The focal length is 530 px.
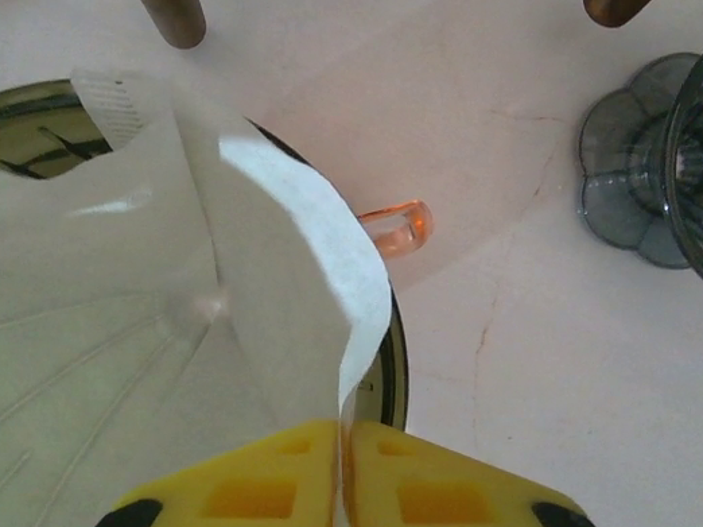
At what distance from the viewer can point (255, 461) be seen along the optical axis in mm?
74

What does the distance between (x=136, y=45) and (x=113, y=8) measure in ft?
0.060

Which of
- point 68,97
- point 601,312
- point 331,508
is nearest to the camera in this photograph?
point 331,508

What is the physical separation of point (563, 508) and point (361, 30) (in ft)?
0.732

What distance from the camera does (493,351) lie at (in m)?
0.267

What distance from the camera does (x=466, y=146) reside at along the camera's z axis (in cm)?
25.0

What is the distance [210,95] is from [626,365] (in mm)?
244

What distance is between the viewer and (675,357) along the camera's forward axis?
0.272m

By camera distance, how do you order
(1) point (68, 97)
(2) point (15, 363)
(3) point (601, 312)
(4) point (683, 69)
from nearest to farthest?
1. (1) point (68, 97)
2. (2) point (15, 363)
3. (4) point (683, 69)
4. (3) point (601, 312)

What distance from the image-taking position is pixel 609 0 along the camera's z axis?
20.1 centimetres

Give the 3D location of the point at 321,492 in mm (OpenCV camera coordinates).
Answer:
(-4, 29, 66)

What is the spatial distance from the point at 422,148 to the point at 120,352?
0.521 feet

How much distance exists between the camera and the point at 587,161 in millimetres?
242

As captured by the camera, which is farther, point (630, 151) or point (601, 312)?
point (601, 312)

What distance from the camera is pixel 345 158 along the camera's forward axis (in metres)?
0.248

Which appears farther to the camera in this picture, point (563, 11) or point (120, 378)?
point (563, 11)

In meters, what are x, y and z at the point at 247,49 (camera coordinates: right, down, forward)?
(-0.048, -0.098, 0.238)

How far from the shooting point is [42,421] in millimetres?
128

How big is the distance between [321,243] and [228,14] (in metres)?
0.192

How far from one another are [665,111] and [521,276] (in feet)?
0.320

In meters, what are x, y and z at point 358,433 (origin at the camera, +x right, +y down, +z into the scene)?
(0.001, 0.027, 0.084)

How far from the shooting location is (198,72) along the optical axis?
239mm

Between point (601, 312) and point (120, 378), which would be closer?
point (120, 378)
